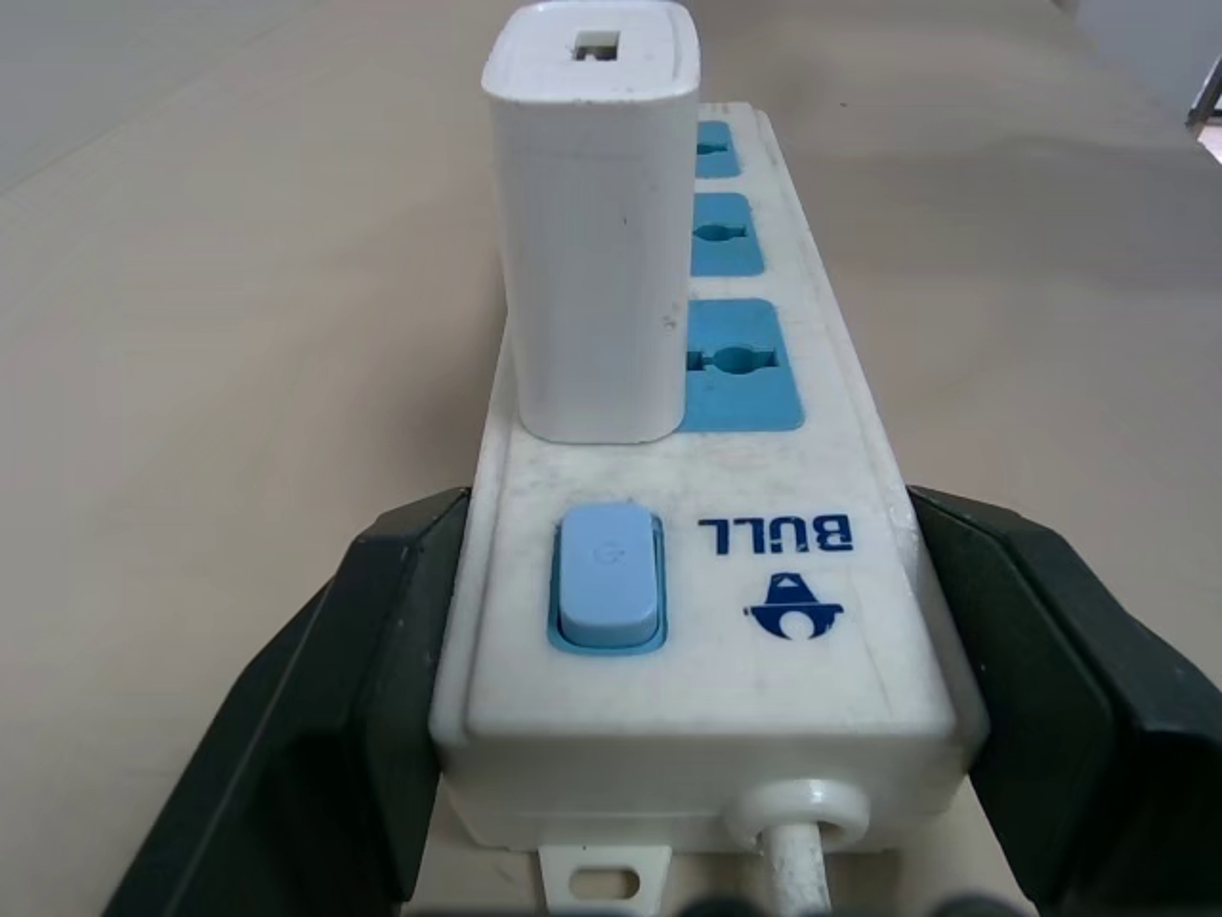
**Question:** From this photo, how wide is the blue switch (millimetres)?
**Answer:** Around 12 millimetres, I'd say.

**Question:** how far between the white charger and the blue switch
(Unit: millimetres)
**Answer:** My estimate is 39 millimetres.

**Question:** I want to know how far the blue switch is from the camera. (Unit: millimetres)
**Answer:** Roughly 82 millimetres from the viewpoint.

